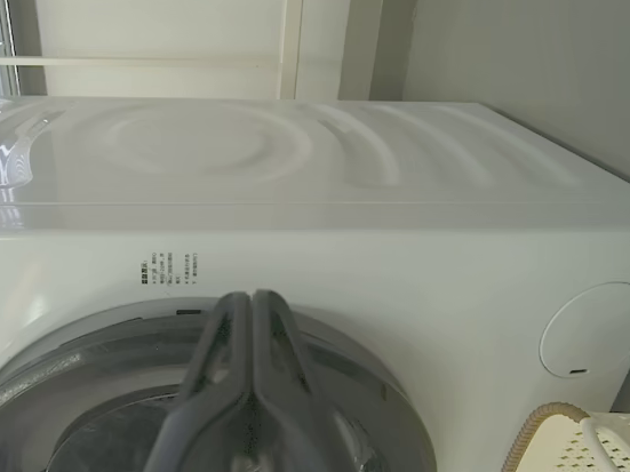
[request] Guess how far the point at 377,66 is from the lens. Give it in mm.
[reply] Around 1140 millimetres
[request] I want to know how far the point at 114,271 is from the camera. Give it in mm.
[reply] Around 417 millimetres
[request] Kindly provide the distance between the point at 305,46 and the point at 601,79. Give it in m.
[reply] Around 0.665 metres
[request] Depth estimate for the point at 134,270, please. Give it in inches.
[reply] Around 16.5 inches
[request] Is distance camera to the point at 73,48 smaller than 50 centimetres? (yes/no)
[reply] No
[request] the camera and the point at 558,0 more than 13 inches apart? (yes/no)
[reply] Yes
